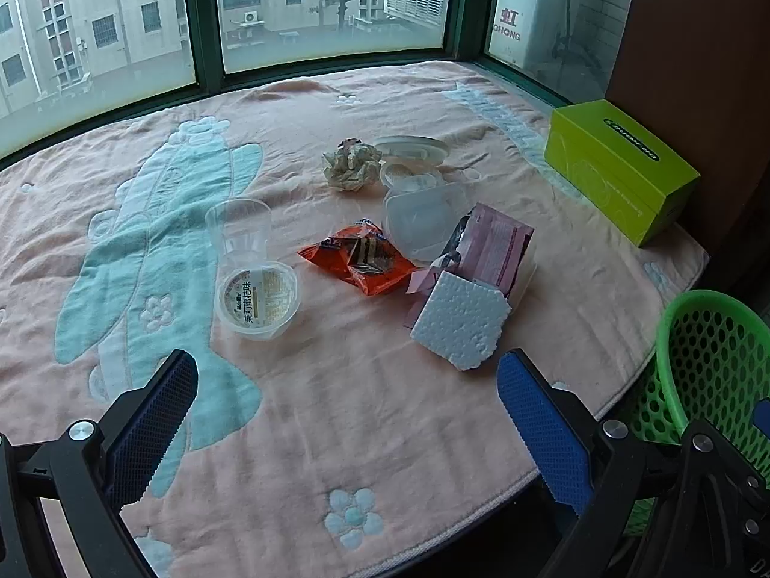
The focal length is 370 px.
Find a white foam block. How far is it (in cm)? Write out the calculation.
Pixel: (463, 316)
Edges: (443, 357), (482, 283)
Apparent size = √((482 - 443)² + (357 - 283)²) = 84 px
Real size ≈ 6.1 cm
Distance = focal length × real size / apparent size = 370 × 6.1 / 84 = 26.9 cm
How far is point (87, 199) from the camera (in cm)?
41.8
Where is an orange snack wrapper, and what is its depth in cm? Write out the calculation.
Pixel: (360, 256)
Edges: (338, 278), (383, 234)
Apparent size = √((383 - 338)² + (278 - 234)²) = 63 px
Real size ≈ 5.5 cm
Distance = focal length × real size / apparent size = 370 × 5.5 / 63 = 32.3 cm
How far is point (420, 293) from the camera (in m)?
0.294
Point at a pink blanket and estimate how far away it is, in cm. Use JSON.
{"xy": [329, 451], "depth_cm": 22.5}
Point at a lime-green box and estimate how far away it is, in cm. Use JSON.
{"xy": [623, 169], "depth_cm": 34.9}
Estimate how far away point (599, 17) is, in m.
0.835
